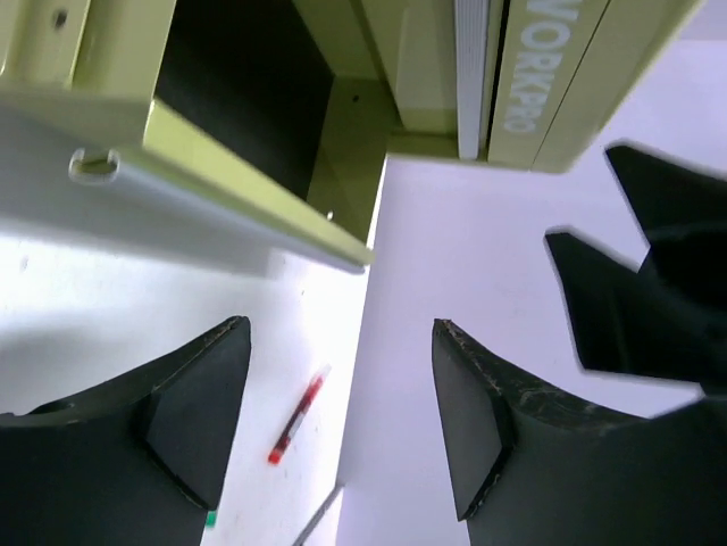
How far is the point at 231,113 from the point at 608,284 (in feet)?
0.655

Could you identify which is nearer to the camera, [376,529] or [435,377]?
[435,377]

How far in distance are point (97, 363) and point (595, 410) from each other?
190 millimetres

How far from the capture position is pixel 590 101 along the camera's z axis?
0.210 meters

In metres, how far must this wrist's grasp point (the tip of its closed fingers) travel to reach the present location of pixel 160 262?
0.116

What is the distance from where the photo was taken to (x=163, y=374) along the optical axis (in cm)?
9.3

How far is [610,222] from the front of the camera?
2.084ft

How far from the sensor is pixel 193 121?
19.5 cm

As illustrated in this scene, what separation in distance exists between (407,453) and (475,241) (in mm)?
345

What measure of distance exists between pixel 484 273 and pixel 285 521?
1.413ft

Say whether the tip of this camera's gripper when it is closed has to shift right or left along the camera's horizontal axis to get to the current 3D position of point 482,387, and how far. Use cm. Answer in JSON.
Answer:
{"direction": "right", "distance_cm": 3.1}

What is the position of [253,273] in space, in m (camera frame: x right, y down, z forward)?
(-0.071, -0.003, 0.315)

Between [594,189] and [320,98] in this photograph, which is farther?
[594,189]

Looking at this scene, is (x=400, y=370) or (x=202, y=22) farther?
(x=400, y=370)

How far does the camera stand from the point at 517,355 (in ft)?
2.170

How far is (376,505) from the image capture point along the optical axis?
70.6 centimetres

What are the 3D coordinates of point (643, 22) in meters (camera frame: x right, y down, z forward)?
(0.099, -0.088, 0.152)

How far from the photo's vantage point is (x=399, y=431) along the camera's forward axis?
0.700 meters

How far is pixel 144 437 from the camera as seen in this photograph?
7.7 cm

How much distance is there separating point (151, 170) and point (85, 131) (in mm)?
17

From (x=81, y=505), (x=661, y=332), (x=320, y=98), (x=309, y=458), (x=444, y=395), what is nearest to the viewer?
(x=81, y=505)

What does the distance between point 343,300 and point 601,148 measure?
1.435ft

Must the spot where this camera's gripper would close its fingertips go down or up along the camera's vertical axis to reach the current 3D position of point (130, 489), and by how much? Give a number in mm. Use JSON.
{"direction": "down", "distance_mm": 18}

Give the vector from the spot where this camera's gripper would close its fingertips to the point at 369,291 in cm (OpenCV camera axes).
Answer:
(2.9, 0.6, 56.6)

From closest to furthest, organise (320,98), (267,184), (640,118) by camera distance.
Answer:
(267,184)
(320,98)
(640,118)

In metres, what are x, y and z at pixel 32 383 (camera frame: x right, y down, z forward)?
(-0.118, 0.039, 0.161)

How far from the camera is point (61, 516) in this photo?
0.060m
